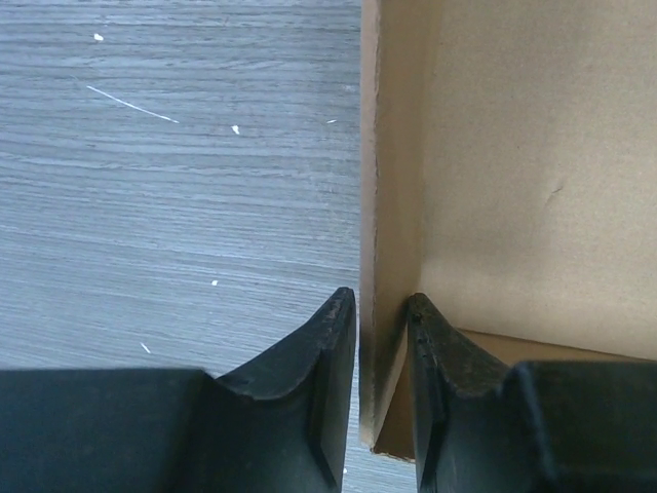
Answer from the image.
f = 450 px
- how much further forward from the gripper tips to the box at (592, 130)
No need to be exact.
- About 3 centimetres.
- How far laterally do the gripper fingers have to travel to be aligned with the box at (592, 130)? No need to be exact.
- It comes to 6 centimetres to the right.
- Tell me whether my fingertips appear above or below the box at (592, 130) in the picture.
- The fingertips appear below the box at (592, 130) in the picture.
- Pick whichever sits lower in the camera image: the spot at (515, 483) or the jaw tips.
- The spot at (515, 483) is lower in the camera image.
